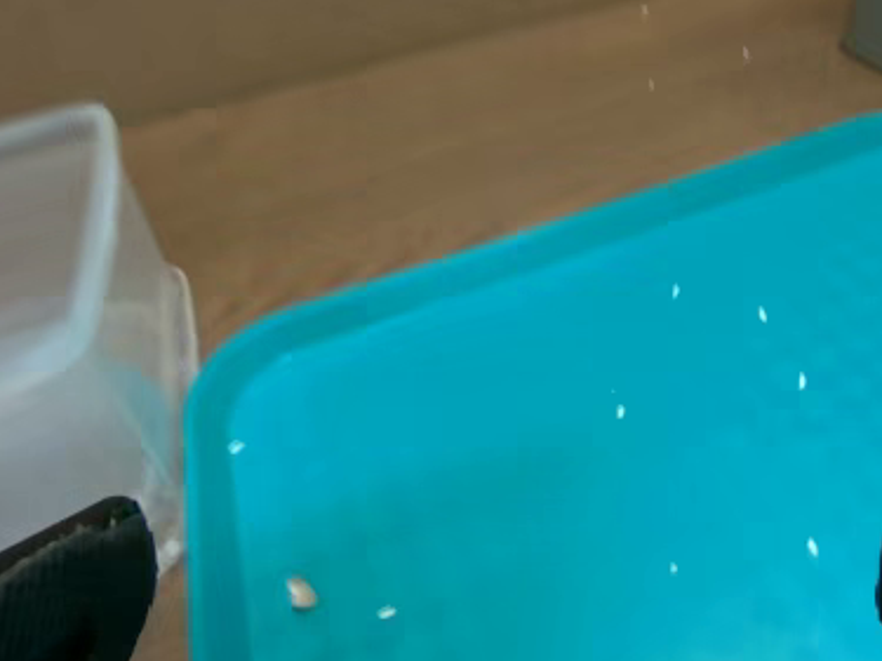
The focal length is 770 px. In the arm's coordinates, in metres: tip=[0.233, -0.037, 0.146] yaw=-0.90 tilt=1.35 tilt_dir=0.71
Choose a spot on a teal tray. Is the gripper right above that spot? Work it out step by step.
Teal tray: pixel (577, 445)
Going straight down, the gripper lands: below the picture
Offset right in the picture ≈ 0.002 m
Offset up in the picture ≈ 0.133 m
Picture right, in the arm's axes = (cos(yaw), sin(yaw)) = (cos(-0.90), sin(-0.90)) = (0.622, -0.783)
Picture up, in the arm's axes = (-sin(yaw), cos(yaw)) = (0.783, 0.622)
Move = offset right · picture right + offset up · picture up = 0.002 · (0.622, -0.783) + 0.133 · (0.783, 0.622) = (0.105, 0.081) m
Goal = tip + move = (0.233, -0.037) + (0.105, 0.081) = (0.338, 0.044) m
Length of the move = √(0.105² + 0.081²) = 0.133 m
Lined up (within 0.02 m)? 0.133 ≥ 0.02, so no
